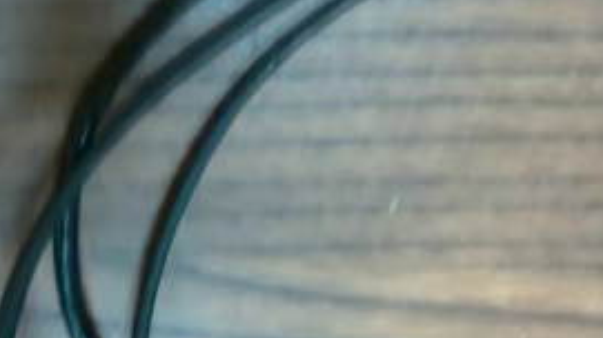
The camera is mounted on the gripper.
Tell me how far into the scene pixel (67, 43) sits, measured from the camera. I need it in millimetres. 131
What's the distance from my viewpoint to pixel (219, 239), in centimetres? 14.7
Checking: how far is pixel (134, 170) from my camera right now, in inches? 5.5
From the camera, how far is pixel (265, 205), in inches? 5.8
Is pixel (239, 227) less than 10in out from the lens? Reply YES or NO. YES
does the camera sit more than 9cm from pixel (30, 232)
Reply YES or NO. YES
